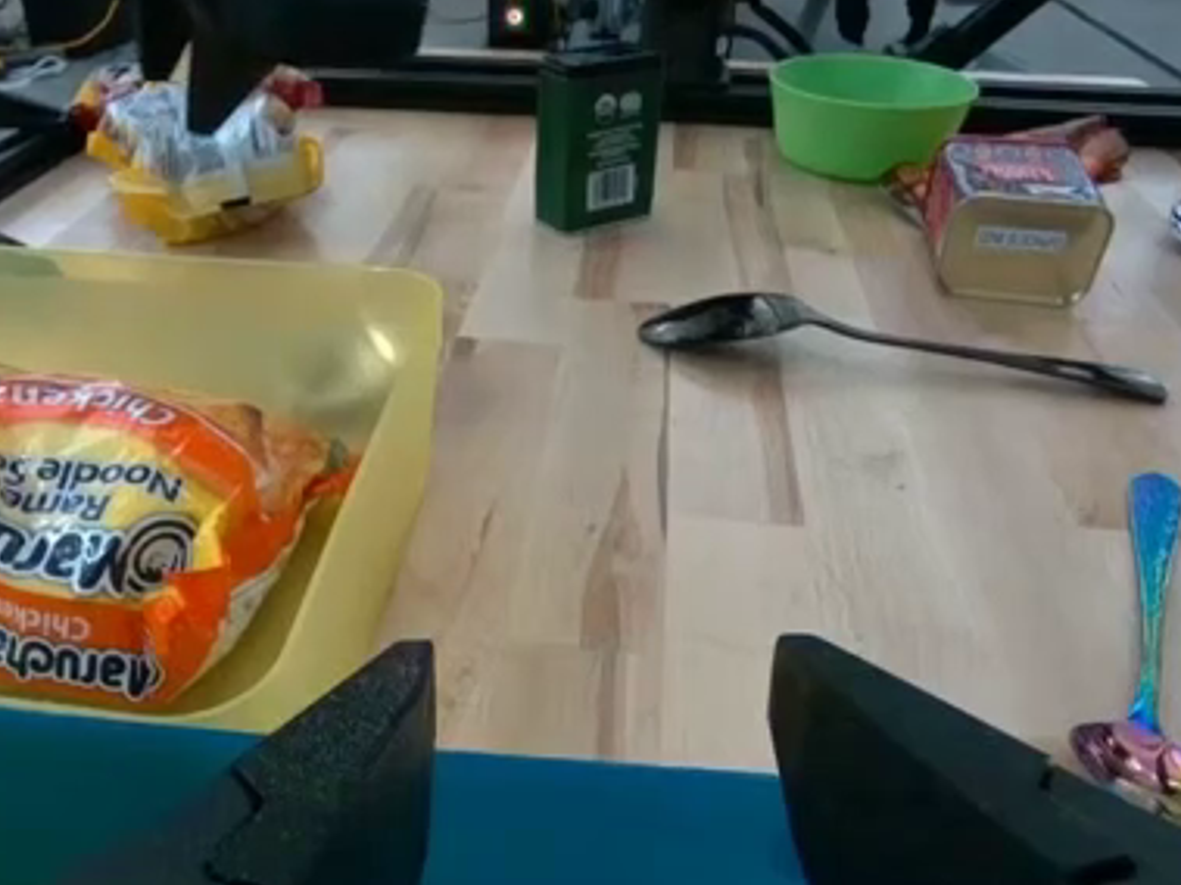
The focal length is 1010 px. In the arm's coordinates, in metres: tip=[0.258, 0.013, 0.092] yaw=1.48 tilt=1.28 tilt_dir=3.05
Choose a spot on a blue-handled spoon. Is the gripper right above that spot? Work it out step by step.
Blue-handled spoon: at (1138, 761)
Spot straight below the gripper: below the image
Gap right in the image ≈ 0.139 m
Gap up in the image ≈ 0.078 m
Image right, in the arm's axes = (cos(yaw), sin(yaw)) = (cos(1.48), sin(1.48)) = (0.091, 0.996)
Image up, in the arm's axes = (-sin(yaw), cos(yaw)) = (-0.996, 0.091)
Move = gap right * image right + gap up * image up = 0.139 * (0.091, 0.996) + 0.078 * (-0.996, 0.091) = (-0.065, 0.146) m
Goal = tip + move = (0.258, 0.013) + (-0.065, 0.146) = (0.193, 0.159) m
Length of the move = sqrt((-0.065)^2 + 0.146^2) = 0.160 m
Lined up (within 0.02 m)? 0.160 >= 0.02, so no
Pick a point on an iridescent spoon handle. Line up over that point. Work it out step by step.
Iridescent spoon handle: at (1151, 490)
Spot straight below the gripper: below the image
Gap right in the image ≈ 0.204 m
Gap up in the image ≈ 0.197 m
Image right, in the arm's axes = (cos(yaw), sin(yaw)) = (cos(1.48), sin(1.48)) = (0.091, 0.996)
Image up, in the arm's axes = (-sin(yaw), cos(yaw)) = (-0.996, 0.091)
Move = gap right * image right + gap up * image up = 0.204 * (0.091, 0.996) + 0.197 * (-0.996, 0.091) = (-0.178, 0.221) m
Goal = tip + move = (0.258, 0.013) + (-0.178, 0.221) = (0.080, 0.234) m
Length of the move = sqrt((-0.178)^2 + 0.221^2) = 0.284 m
Lined up before moving (within 0.02 m)? 0.284 >= 0.02, so no
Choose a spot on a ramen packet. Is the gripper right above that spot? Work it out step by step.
Ramen packet: at (38, 543)
Spot straight below the gripper: below the image
Gap right in the image ≈ -0.123 m
Gap up in the image ≈ 0.110 m
Image right, in the arm's axes = (cos(yaw), sin(yaw)) = (cos(1.48), sin(1.48)) = (0.091, 0.996)
Image up, in the arm's axes = (-sin(yaw), cos(yaw)) = (-0.996, 0.091)
Move = gap right * image right + gap up * image up = -0.123 * (0.091, 0.996) + 0.110 * (-0.996, 0.091) = (-0.121, -0.112) m
Goal = tip + move = (0.258, 0.013) + (-0.121, -0.112) = (0.137, -0.099) m
Length of the move = sqrt((-0.121)^2 + (-0.112)^2) = 0.165 m
Lined up (within 0.02 m)? 0.165 >= 0.02, so no
